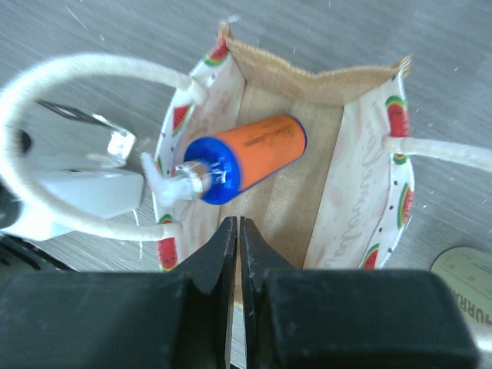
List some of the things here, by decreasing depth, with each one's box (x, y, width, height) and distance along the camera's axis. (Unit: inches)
- white plastic bottle: [0, 169, 144, 72], 11.7 in
- clear plastic object: [22, 101, 114, 69], 9.8 in

